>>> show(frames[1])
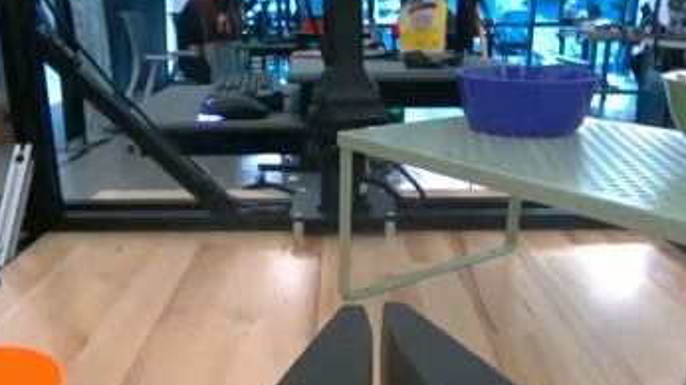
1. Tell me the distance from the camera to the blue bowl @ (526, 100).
519 mm
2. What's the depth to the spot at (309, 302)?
569 mm
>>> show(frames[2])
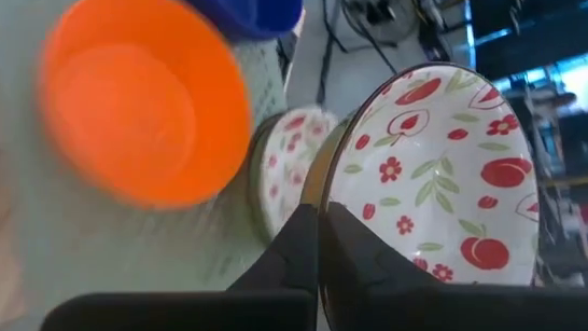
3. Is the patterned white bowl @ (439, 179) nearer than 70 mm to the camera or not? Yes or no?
No
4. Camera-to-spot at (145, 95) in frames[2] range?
214 mm
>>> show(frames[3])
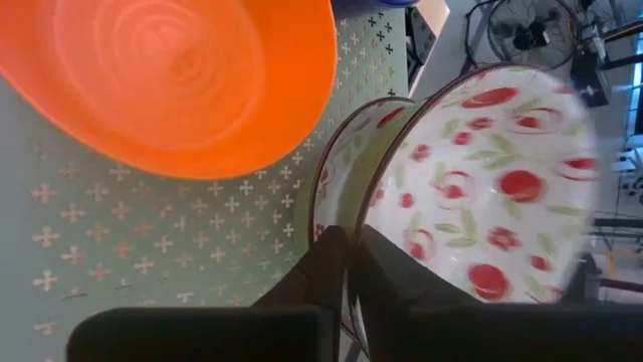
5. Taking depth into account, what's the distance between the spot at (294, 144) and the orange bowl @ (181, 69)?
59 mm
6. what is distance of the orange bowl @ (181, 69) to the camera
135 mm
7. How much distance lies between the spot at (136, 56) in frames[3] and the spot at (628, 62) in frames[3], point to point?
4472 mm
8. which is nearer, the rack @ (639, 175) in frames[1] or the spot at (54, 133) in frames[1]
The rack @ (639, 175) in frames[1]
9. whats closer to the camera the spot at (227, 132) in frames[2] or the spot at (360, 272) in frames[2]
The spot at (360, 272) in frames[2]
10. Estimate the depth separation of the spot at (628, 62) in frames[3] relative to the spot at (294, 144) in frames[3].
3032 mm
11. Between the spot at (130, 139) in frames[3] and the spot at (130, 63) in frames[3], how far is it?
30 mm
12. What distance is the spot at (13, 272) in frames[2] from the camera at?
272 mm
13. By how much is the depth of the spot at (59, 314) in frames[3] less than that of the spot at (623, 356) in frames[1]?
364 mm
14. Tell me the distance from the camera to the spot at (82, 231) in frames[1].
749 mm
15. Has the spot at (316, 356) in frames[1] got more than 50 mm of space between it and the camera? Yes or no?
Yes
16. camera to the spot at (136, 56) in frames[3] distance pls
125 mm
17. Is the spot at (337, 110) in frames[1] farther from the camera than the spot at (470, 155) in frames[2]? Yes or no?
Yes
